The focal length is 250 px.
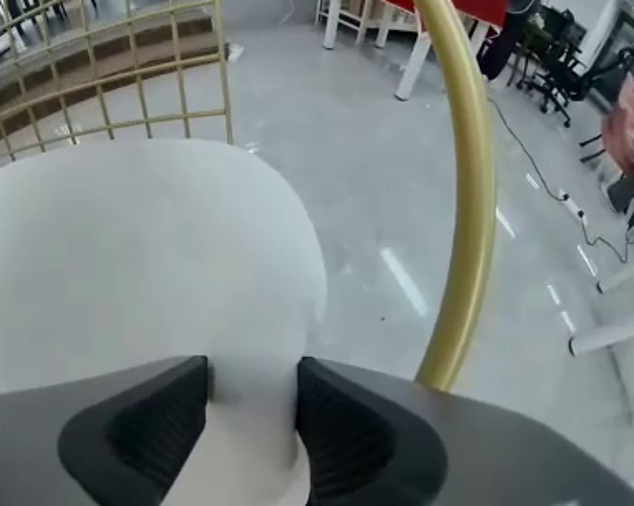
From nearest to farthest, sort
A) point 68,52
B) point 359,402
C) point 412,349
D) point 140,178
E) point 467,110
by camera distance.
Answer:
point 359,402 < point 467,110 < point 140,178 < point 412,349 < point 68,52

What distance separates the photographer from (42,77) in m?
0.689

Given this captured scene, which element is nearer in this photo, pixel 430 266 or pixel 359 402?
pixel 359 402

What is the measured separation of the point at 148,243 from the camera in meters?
0.105

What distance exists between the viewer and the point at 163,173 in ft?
0.363

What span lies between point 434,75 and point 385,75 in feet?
1.563

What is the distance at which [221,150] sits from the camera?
118mm

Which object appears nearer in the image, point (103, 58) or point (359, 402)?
point (359, 402)

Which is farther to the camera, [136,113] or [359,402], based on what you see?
[136,113]

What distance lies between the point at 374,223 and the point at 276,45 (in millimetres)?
1430

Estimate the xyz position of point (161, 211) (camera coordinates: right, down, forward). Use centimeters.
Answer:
(-7.7, -2.1, 10.8)

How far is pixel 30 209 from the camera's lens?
0.287ft

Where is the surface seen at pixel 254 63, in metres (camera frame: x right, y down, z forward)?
(-0.298, -1.059, 1.160)

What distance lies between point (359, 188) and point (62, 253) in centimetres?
81.9

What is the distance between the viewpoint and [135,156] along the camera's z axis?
108 millimetres

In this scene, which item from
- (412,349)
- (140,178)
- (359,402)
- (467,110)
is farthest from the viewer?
(412,349)

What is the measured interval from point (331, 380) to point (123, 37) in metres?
1.865

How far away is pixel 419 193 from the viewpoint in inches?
34.75

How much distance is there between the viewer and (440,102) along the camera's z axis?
1307mm

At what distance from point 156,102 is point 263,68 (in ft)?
1.970

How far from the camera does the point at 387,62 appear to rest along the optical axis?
147.9 cm

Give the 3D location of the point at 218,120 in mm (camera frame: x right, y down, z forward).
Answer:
(-377, -539, 874)

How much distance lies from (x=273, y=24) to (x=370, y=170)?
68.64 inches
